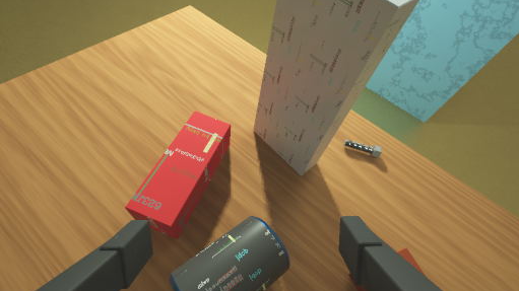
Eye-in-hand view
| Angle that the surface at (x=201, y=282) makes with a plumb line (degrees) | 80 deg |
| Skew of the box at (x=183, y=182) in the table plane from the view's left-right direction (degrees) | 69 deg |
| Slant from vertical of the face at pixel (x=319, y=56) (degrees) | 0 deg |
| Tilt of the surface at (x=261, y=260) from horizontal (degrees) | 20 deg |
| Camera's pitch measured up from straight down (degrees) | 36 deg |
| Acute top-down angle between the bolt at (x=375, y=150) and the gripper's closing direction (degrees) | 16 deg |
